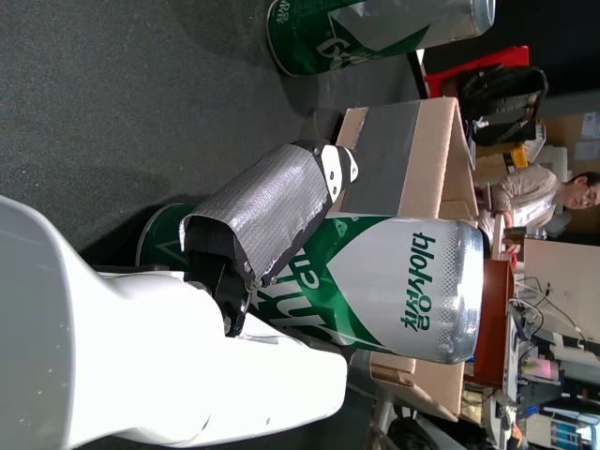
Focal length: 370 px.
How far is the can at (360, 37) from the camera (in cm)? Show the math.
True size ≈ 12.2 cm
Edge pixels: (267, 37), (467, 37)
Apparent size = 467 - 267 = 200 px
Distance from the camera = focal length × true size / apparent size = 370 × 12.2 / 200 = 22.6 cm
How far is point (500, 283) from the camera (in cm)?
123.4
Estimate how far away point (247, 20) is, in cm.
22.6
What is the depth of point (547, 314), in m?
1.634
